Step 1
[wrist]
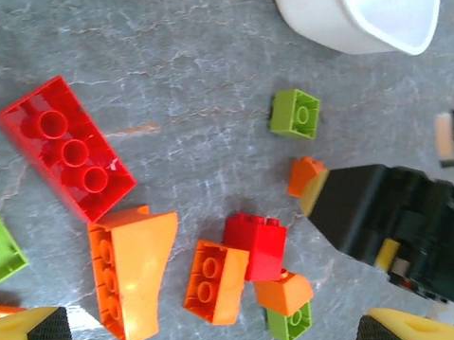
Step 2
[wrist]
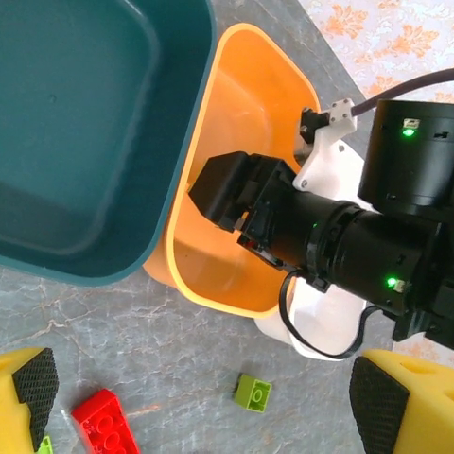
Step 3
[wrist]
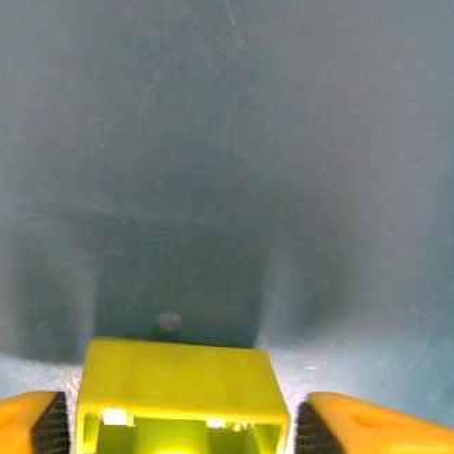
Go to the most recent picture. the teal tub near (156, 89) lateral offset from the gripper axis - left: 0.005 m
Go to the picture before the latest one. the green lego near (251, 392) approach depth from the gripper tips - 0.208 m
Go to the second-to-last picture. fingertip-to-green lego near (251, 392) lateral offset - right: 0.052 m
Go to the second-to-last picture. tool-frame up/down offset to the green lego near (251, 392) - down: 0.256 m
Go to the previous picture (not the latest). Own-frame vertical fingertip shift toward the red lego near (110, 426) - down
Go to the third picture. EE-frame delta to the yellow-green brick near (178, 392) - left: 0.001 m, up: 0.011 m, back: 0.005 m
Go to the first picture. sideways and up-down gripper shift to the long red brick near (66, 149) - left: 0.069 m, up: 0.012 m
